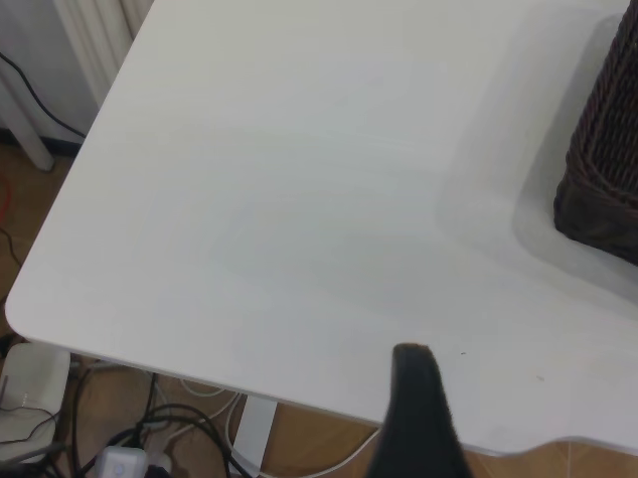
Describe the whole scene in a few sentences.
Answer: A mostly empty white tabletop fills much of the view, with part of a dark brown woven basket at the right edge. Black and white cables and some white objects lie on the brown floor below the table. A blurry dark shape, likely part of the gripper, sticks up from the bottom edge.
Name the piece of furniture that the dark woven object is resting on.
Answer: A white table.
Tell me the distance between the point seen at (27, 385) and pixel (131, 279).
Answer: 76.8cm
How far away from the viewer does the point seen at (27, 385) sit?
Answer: 111.5cm
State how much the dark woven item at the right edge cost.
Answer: The photo can't show what it cost, so I can't tell.
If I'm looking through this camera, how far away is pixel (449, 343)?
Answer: 46.7cm
